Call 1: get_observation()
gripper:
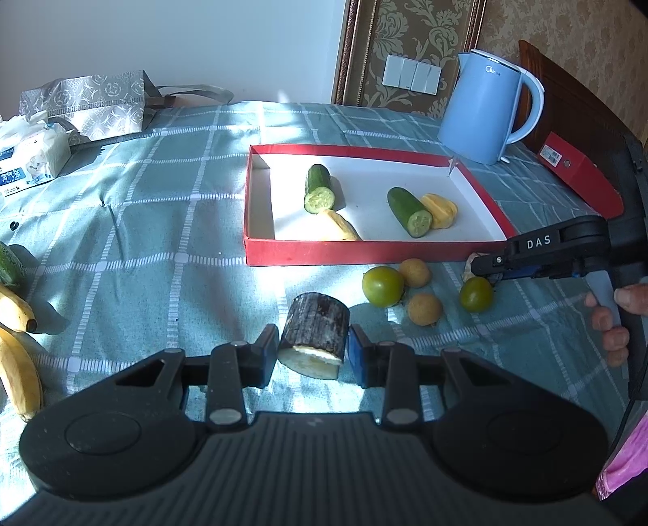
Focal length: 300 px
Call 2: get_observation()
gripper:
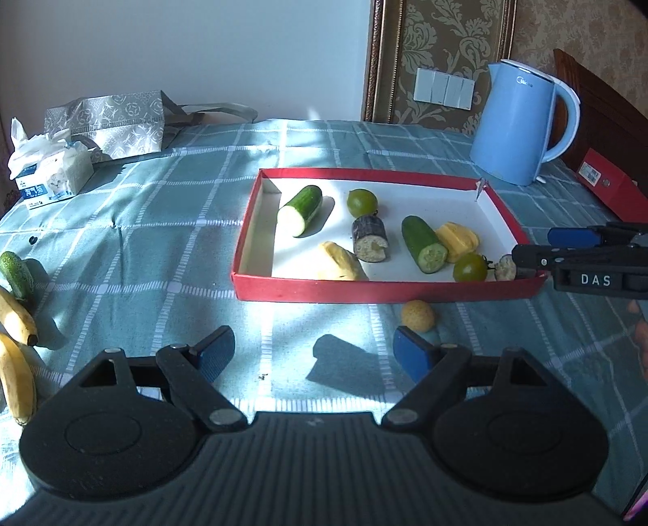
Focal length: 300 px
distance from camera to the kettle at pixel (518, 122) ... 41.7 cm
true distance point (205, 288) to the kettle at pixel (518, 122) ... 56.7 cm
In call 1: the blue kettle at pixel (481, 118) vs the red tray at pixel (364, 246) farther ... the blue kettle
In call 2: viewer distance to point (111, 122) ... 42.7 cm
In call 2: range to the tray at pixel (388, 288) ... 24.3 cm
